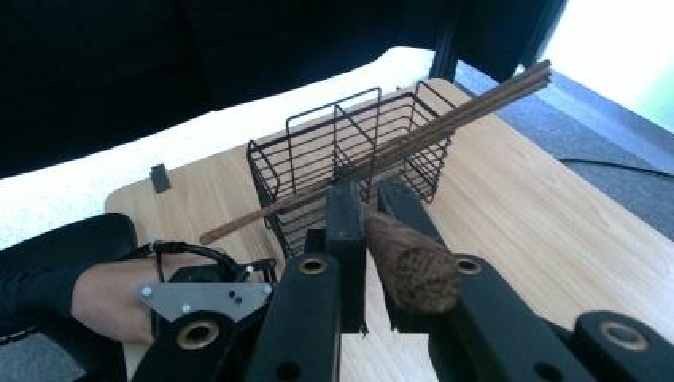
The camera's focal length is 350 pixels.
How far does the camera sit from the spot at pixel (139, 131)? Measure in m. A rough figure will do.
Roughly 1.19 meters.
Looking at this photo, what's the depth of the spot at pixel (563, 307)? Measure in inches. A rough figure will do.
Roughly 14 inches from the viewpoint.
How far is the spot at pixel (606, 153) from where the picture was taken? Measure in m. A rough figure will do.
Somewhere near 1.40 meters.
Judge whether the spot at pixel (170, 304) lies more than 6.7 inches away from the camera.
Yes.
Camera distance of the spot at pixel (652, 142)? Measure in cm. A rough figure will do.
Close to 141 centimeters.
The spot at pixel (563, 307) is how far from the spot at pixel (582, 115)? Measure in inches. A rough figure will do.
Close to 61 inches.
